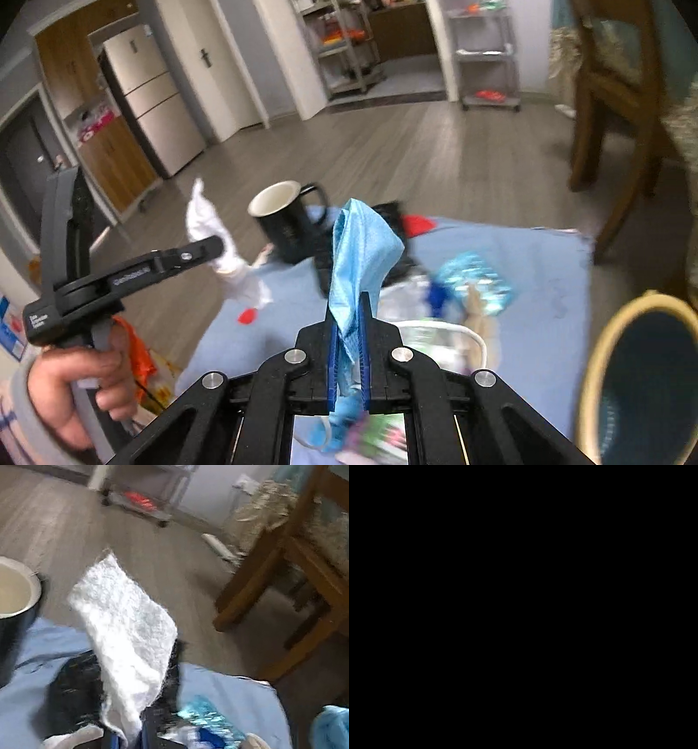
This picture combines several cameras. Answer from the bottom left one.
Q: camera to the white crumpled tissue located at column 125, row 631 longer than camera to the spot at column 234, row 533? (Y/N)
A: N
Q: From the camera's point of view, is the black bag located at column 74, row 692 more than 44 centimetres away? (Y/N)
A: N
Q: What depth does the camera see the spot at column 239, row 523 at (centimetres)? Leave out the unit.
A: 104.3
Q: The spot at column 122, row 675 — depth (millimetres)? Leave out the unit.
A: 96
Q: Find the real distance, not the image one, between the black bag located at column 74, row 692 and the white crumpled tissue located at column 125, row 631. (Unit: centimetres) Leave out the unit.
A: 19.5
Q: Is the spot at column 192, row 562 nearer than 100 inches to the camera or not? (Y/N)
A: Y
